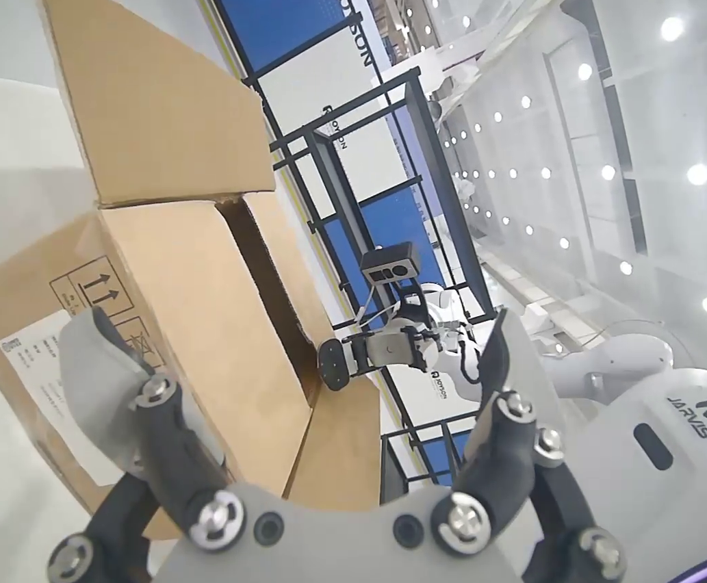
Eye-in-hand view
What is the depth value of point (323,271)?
3298 mm
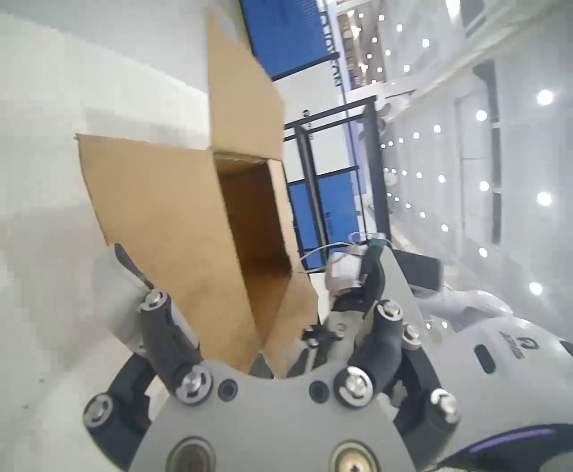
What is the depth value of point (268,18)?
2488 mm
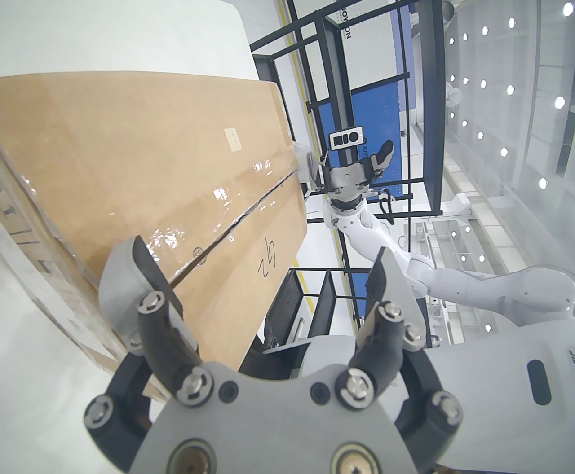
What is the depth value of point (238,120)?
207 mm
